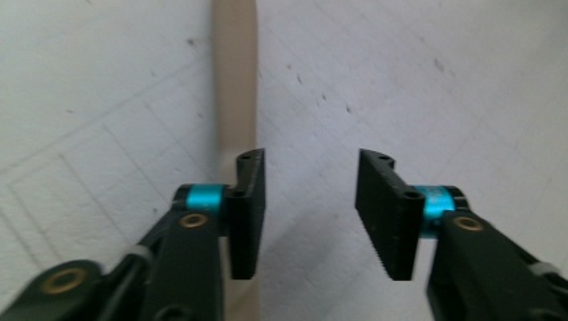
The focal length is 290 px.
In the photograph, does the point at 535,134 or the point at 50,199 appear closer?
the point at 50,199

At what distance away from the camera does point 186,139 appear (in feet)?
0.43

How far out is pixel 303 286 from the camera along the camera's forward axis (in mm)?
118

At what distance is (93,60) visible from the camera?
0.14 metres

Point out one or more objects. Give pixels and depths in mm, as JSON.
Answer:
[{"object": "handle", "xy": [235, 80], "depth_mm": 145}]

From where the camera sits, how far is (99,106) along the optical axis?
13.1 cm

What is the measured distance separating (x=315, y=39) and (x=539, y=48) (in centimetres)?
16.7

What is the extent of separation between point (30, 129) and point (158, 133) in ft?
0.17

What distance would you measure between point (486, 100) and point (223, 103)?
0.16 meters

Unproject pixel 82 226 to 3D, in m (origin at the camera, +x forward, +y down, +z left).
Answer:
(0.112, 0.026, 0.078)

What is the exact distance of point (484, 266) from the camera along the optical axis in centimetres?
5.4

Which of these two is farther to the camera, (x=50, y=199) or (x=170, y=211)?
(x=50, y=199)

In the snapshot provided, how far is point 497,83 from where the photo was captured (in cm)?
18.4

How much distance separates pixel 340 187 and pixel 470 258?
0.08 meters

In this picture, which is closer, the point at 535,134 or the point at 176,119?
the point at 176,119

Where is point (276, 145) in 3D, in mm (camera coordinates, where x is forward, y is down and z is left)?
(139, -7, 4)

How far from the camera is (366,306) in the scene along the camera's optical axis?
0.12 meters

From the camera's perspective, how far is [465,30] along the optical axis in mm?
198
